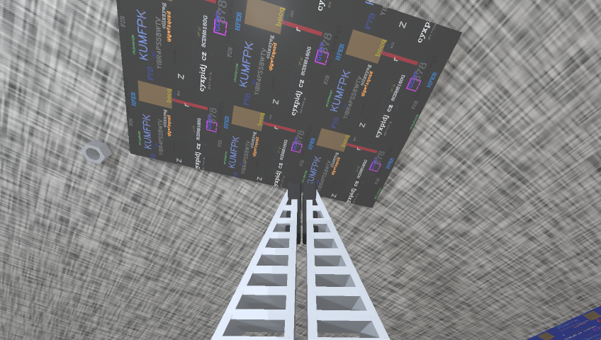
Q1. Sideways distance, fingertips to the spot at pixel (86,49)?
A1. My estimate is 180 millimetres left.

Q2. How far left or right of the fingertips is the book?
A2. Should be 19 millimetres left.

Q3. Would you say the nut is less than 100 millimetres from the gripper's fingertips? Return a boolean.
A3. false

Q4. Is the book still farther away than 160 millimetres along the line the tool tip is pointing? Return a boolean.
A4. false

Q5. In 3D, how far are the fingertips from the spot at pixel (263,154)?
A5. I'd put it at 87 millimetres.

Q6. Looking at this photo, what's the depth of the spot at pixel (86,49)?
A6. I'd estimate 196 millimetres.

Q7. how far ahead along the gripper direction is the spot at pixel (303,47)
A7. About 99 millimetres.

